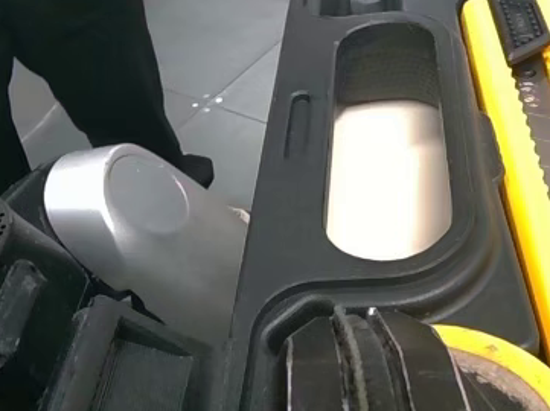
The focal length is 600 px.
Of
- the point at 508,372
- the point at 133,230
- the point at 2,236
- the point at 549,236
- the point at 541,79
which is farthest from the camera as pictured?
the point at 133,230

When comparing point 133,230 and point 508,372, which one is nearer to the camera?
point 508,372

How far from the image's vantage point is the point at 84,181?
0.336 meters

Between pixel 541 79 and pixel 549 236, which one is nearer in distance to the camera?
pixel 549 236

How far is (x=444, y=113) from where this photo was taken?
141 millimetres

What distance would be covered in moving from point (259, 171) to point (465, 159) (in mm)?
45

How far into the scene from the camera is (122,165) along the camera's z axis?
13.75 inches

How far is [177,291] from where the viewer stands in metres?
0.362

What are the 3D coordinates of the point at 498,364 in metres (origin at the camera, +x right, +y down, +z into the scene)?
(0.037, 0.026, 0.094)

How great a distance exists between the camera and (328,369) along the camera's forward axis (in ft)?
0.235

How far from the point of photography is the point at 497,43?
0.158 metres

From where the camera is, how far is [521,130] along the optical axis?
0.134 meters

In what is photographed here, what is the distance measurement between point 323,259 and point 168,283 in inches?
10.05

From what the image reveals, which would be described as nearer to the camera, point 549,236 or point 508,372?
point 508,372

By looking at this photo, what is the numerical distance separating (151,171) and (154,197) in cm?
1.7

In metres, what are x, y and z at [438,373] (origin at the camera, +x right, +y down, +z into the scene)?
(0.020, 0.020, 0.069)

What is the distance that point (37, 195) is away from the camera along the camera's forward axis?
34.2 cm

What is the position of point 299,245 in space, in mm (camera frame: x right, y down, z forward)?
(5, 8, 118)

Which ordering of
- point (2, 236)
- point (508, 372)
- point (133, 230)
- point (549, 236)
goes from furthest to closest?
point (133, 230), point (2, 236), point (549, 236), point (508, 372)

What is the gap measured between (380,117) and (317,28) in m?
0.030

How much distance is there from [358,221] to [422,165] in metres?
0.025

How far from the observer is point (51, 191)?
13.32 inches
